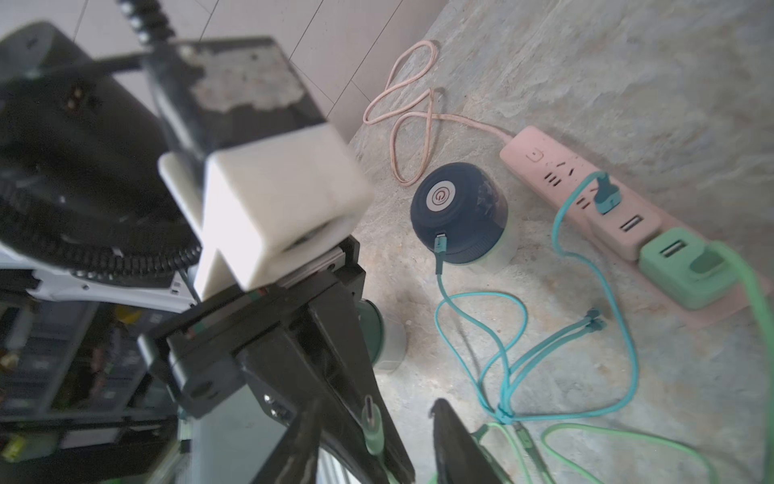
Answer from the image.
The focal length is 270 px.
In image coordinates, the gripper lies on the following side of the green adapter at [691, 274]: left.
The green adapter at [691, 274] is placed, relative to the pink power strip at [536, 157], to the right in this shot.
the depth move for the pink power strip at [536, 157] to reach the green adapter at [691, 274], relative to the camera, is closer
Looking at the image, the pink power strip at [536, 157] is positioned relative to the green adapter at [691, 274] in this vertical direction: up.
